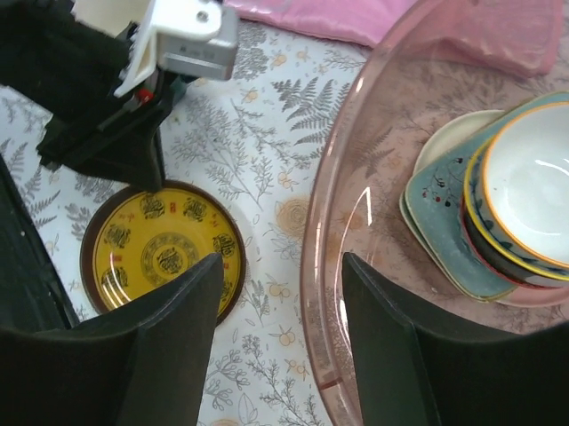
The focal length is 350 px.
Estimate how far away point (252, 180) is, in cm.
37.2
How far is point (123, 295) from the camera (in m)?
0.32
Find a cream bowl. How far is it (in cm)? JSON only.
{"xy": [524, 169], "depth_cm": 23.2}
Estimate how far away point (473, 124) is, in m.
0.38
